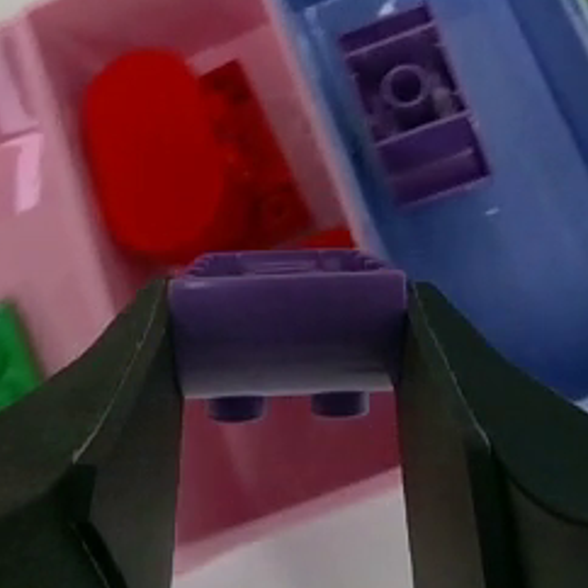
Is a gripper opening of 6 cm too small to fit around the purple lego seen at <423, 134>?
No

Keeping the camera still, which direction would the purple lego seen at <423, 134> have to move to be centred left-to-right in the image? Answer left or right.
left

